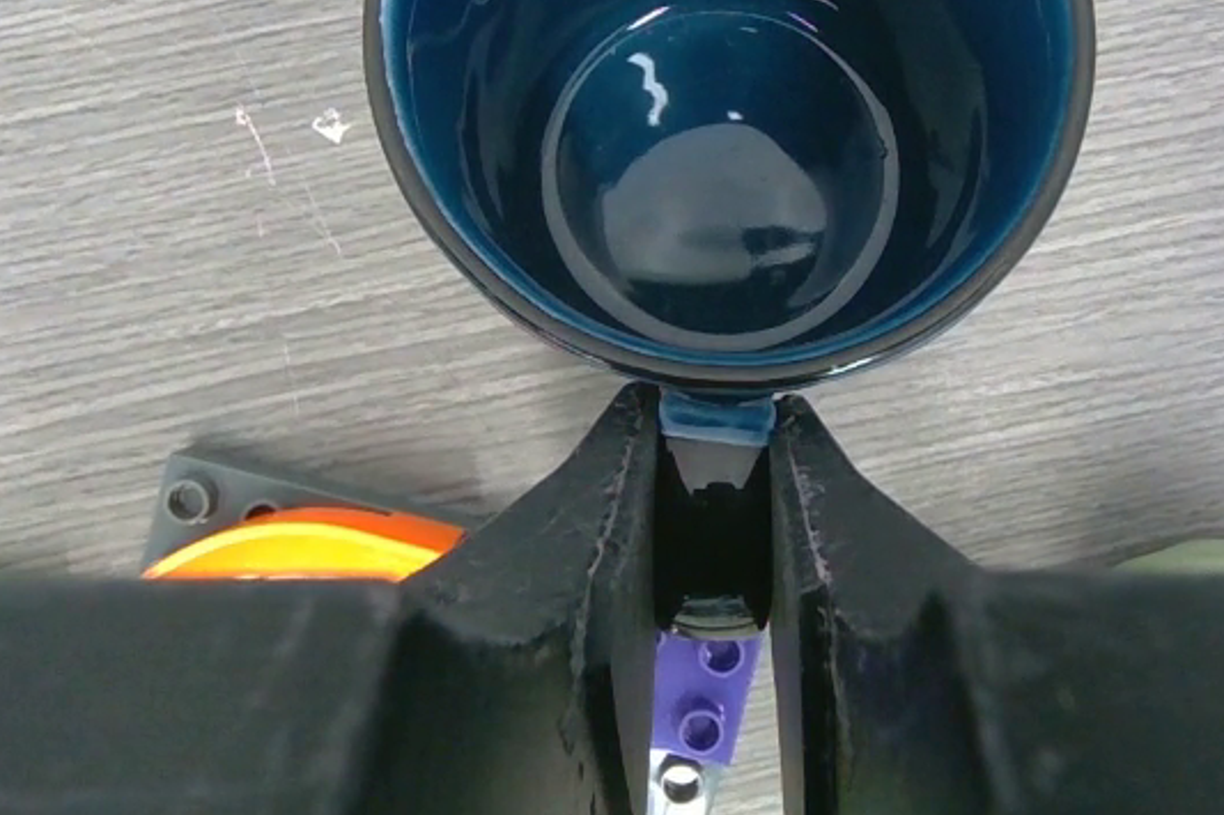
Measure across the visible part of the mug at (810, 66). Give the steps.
Actual size ≈ 8.4 cm
Opposite edges: (366, 66), (1091, 66)
Size in pixels = 1091 − 366 = 725 px
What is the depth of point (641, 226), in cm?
16.3
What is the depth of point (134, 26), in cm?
21.3
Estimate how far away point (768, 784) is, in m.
0.218
